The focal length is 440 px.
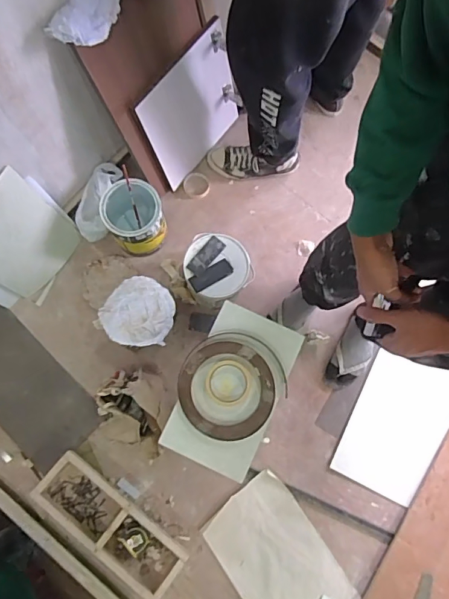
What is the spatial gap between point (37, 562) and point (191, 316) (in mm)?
954

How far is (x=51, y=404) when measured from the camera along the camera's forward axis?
1.293m

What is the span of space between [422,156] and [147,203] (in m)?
0.954

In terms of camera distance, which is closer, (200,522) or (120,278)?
(200,522)

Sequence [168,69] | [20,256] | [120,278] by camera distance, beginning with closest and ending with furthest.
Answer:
[168,69] < [20,256] < [120,278]

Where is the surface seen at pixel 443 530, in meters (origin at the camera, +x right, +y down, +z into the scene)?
(0.617, 0.650, 1.241)

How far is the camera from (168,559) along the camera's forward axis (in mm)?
1199

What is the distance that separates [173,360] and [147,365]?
7.8 centimetres

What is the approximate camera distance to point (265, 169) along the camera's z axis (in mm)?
1400

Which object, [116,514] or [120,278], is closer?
[116,514]

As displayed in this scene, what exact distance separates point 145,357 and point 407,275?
0.841 m

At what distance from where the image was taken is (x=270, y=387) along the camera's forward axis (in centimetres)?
95.9

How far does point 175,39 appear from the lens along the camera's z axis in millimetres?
1107

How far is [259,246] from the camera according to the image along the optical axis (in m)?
1.398

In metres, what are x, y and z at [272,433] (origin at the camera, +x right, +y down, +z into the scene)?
(0.141, 0.396, 1.300)

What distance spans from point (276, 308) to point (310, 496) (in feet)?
1.801

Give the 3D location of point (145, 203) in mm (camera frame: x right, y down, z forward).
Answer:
(-238, -290, 1330)

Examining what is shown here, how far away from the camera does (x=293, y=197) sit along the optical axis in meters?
1.435

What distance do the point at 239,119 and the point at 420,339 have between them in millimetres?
1095

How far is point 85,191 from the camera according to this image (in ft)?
4.350

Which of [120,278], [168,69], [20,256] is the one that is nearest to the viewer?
[168,69]

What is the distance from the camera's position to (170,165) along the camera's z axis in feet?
4.344

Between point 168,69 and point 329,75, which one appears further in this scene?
point 329,75
